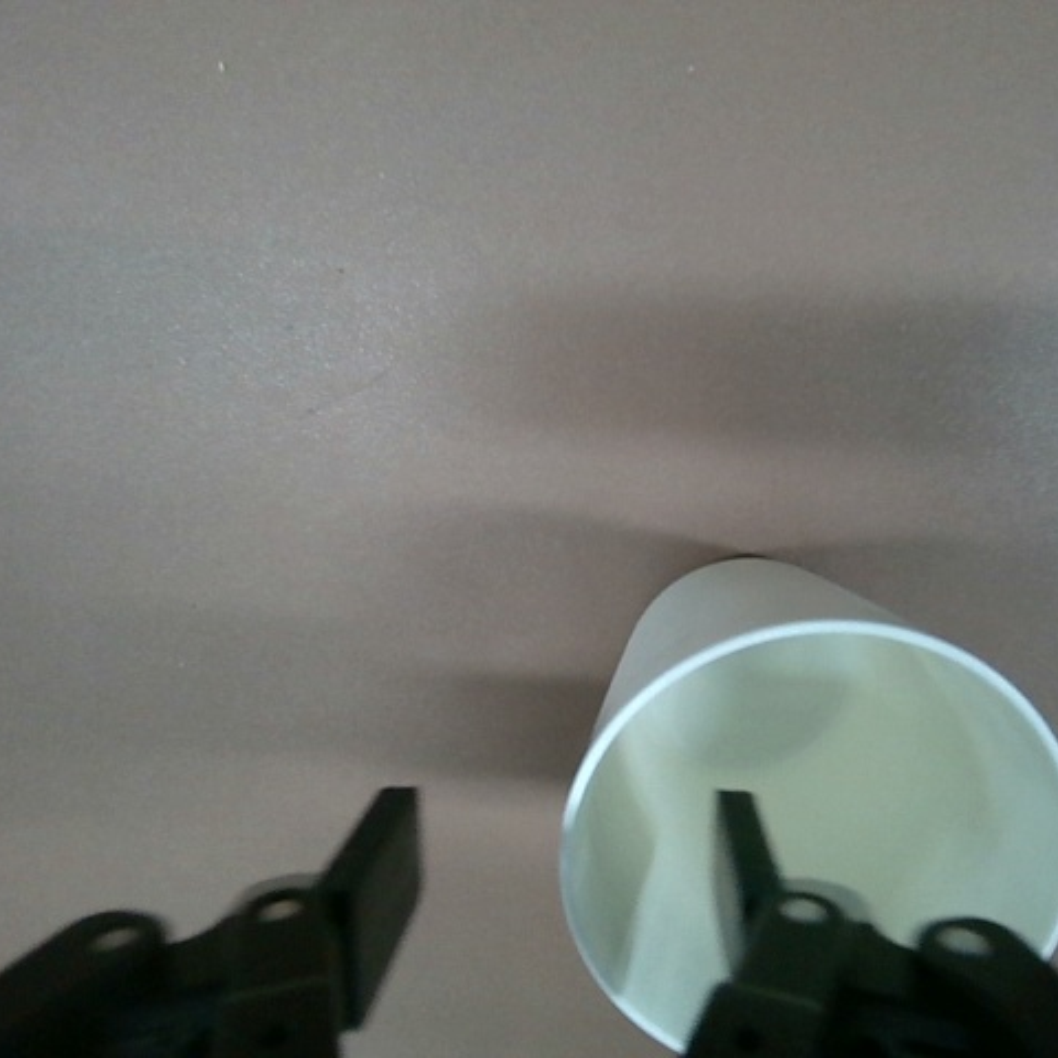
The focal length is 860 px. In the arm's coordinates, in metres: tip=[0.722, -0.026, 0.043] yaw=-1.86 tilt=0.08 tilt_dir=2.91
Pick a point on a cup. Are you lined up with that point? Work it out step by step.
Cup: at (911, 783)
Spot straight below the gripper: (574, 758)
Offset right in the picture ≈ 0.069 m
Offset up in the picture ≈ 0.010 m (measured in the arm's xy plane; from this camera angle, the point appears below the landing spot)
Picture right, in the arm's axes = (cos(yaw), sin(yaw)) = (cos(-1.86), sin(-1.86)) = (-0.285, -0.958)
Picture up, in the arm's axes = (-sin(yaw), cos(yaw)) = (0.958, -0.285)
Move = offset right * picture right + offset up * picture up = 0.069 * (-0.285, -0.958) + 0.010 * (0.958, -0.285) = (-0.010, -0.069) m
Target = tip + move = (0.722, -0.026) + (-0.010, -0.069) = (0.712, -0.095) m
Distance to move = sqrt((-0.010)^2 + (-0.069)^2) = 0.070 m
Lined up (within 0.02 m)? 0.070 >= 0.02, so no
